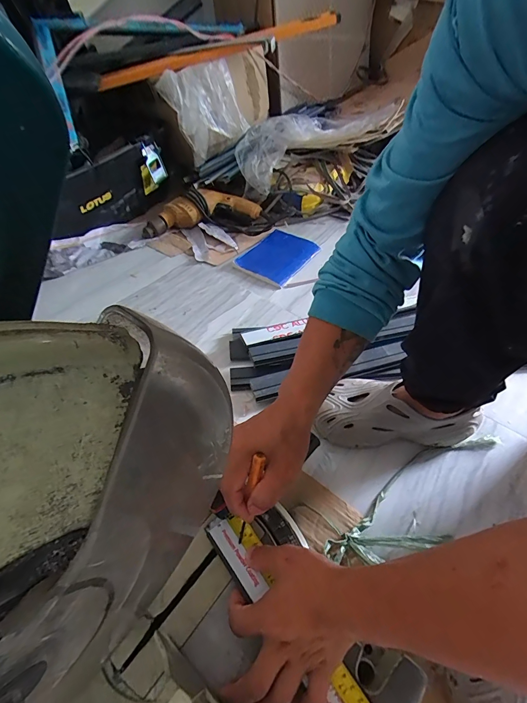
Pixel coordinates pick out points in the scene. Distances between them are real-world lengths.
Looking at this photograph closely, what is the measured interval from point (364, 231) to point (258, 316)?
0.437 metres

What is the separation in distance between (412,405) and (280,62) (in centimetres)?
121.0

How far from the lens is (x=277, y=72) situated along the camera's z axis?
1149mm

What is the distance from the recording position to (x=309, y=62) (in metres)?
1.268

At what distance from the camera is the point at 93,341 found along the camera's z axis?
0.361 ft

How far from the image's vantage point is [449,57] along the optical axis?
22.0cm

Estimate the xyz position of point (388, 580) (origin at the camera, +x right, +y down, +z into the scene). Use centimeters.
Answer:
(8.6, 15.7, 23.9)

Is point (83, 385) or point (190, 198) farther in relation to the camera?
point (190, 198)

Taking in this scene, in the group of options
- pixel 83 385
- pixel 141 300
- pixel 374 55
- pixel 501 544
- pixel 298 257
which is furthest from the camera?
pixel 374 55

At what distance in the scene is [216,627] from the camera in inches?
13.82

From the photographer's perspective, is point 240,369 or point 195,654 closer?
point 195,654

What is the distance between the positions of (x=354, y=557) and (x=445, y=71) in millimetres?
505

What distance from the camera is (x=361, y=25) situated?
1.472m

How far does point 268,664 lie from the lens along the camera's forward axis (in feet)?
0.984

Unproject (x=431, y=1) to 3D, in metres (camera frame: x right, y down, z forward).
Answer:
(0.649, -1.352, 1.343)

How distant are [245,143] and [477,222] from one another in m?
0.995

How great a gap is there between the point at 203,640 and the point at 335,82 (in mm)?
1771

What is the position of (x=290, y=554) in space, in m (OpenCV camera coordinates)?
(0.025, 0.186, 0.319)

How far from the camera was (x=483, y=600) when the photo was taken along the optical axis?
0.177 meters

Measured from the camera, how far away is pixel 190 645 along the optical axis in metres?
0.340

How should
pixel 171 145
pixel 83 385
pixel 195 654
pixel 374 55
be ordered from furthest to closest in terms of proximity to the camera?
pixel 374 55, pixel 171 145, pixel 195 654, pixel 83 385

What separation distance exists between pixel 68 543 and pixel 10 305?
9.4cm

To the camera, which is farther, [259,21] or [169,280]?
[259,21]
